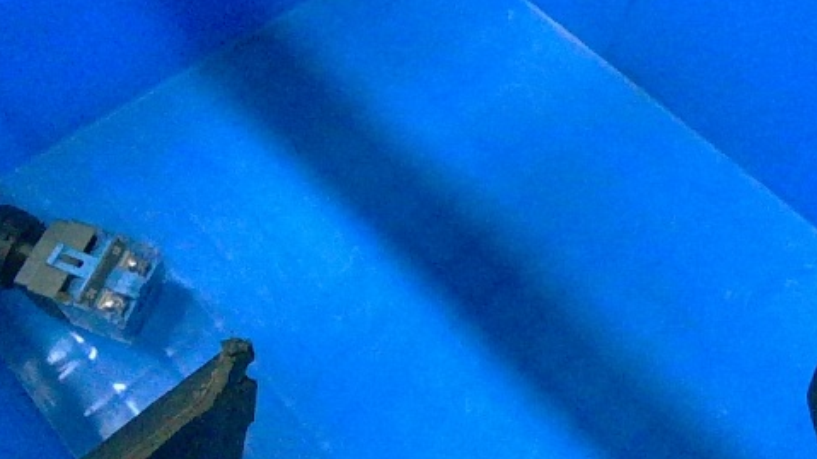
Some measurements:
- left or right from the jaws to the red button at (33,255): left
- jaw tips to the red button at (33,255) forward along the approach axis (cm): 12.9
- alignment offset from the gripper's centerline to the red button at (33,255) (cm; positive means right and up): [-17.1, -6.3]
